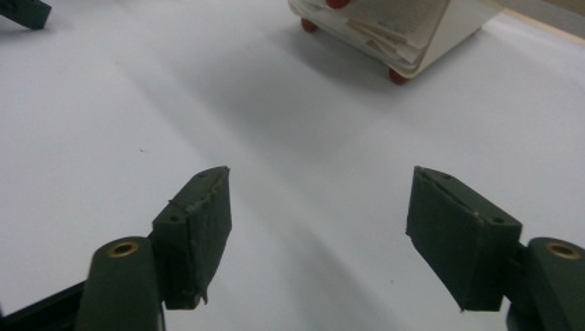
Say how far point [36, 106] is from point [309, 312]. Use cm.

about 20.5 centimetres

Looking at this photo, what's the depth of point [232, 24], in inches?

about 10.4 inches

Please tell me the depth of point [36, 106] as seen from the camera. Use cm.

about 18.8 centimetres

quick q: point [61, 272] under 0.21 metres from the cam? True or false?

true

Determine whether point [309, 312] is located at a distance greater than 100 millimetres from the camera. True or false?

true

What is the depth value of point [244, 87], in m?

about 0.212 metres

